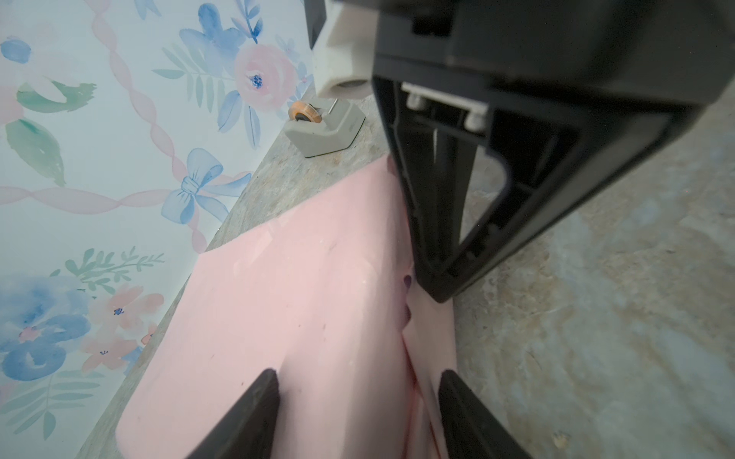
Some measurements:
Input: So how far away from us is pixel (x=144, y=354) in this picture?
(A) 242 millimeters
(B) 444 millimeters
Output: B
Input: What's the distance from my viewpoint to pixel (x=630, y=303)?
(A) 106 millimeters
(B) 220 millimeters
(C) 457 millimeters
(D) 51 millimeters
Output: A
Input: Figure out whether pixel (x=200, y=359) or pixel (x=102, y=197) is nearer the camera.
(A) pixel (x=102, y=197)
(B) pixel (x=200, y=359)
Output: B
